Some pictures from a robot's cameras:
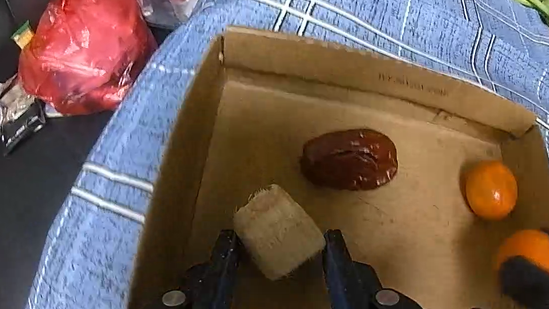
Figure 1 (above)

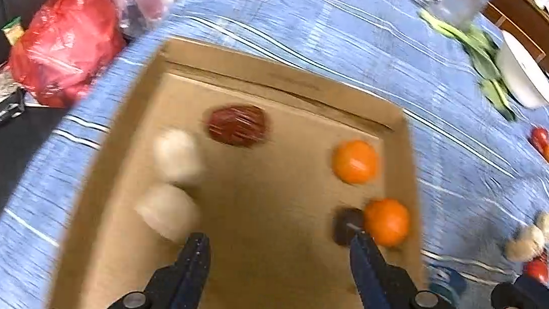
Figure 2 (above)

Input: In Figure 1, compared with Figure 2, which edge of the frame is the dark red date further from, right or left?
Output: left
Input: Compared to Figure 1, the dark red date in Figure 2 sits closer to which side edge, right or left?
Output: left
